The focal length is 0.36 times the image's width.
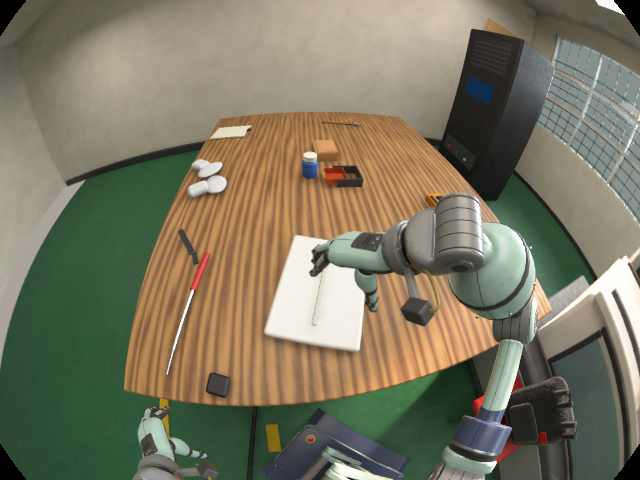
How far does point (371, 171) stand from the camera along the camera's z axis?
1.312 m

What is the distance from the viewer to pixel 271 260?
0.854 metres

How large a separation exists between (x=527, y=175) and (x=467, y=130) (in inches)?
97.47

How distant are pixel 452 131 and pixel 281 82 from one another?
2412mm

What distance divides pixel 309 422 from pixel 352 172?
1.436m

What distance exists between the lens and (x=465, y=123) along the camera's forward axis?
2159 millimetres

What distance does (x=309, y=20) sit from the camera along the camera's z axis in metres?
1.966

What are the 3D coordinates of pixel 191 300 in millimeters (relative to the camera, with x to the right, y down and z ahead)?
(-463, 218, 715)

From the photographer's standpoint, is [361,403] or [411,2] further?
[411,2]

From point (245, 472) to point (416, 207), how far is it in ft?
5.937

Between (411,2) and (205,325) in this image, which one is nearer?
(205,325)

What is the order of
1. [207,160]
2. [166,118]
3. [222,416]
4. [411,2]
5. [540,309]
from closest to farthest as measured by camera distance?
[540,309], [222,416], [207,160], [411,2], [166,118]

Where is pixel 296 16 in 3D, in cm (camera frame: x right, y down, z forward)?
(-29.8, -283.9, 190.1)

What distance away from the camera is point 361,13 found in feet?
6.292

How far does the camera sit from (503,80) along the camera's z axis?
1.382 m

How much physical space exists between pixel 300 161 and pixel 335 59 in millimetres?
2298

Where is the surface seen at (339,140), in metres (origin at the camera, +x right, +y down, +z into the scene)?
(0.145, -0.739, 1.584)

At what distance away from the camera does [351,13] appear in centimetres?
191.7

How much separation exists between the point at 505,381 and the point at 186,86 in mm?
3878

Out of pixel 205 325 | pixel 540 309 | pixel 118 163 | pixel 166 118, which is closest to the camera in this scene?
pixel 205 325

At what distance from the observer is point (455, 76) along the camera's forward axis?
8.619ft

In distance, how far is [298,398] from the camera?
53.9 cm

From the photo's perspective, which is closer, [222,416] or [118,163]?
[222,416]
